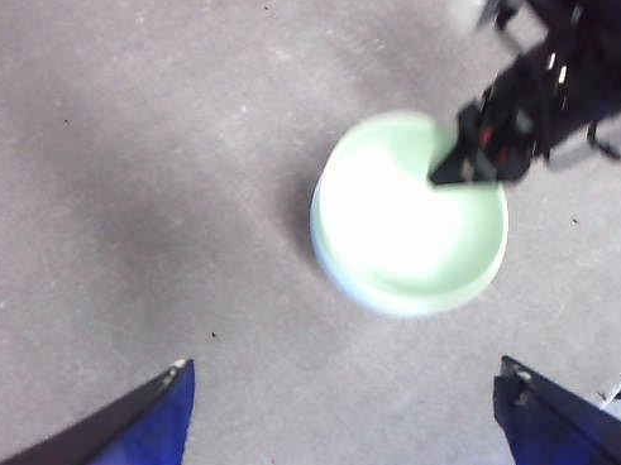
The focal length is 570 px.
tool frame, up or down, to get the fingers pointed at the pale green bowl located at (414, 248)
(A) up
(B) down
(B)
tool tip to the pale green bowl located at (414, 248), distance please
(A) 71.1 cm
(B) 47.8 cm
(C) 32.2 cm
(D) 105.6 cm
(C)
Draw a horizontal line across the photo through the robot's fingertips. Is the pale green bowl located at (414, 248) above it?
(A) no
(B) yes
(B)
